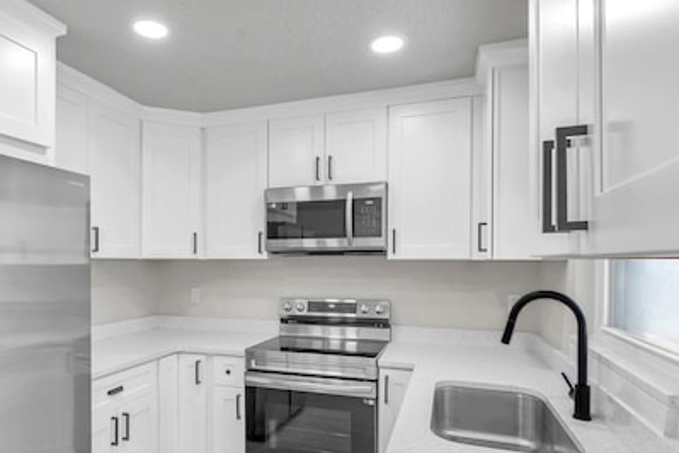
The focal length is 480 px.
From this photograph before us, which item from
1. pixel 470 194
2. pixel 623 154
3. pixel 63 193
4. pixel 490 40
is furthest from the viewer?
pixel 470 194

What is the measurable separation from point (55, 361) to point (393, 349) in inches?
72.1

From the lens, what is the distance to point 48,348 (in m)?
1.49

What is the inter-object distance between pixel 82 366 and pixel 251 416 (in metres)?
1.20

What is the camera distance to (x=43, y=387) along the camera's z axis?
4.81ft

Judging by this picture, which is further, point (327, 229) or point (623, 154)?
point (327, 229)

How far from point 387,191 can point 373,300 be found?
74 centimetres

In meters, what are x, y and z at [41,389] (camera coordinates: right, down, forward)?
(-1.00, 0.55, 1.46)

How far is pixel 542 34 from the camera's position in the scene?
106cm

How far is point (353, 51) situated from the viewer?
236 centimetres

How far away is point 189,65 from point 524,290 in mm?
2269

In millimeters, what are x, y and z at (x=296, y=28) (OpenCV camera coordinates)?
(-194, -836, 2088)

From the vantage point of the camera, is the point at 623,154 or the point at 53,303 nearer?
the point at 623,154

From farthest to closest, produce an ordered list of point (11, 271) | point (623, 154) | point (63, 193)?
point (63, 193)
point (11, 271)
point (623, 154)

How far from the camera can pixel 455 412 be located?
197cm

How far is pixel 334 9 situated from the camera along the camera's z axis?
196 centimetres

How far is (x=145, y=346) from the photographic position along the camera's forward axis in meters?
2.73

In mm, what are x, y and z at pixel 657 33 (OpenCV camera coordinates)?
(255, -156, 444)

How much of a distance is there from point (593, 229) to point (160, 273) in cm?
338

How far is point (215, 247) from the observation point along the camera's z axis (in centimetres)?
312

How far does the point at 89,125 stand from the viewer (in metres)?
2.49

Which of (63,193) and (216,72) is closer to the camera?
(63,193)

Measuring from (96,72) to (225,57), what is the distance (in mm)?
730
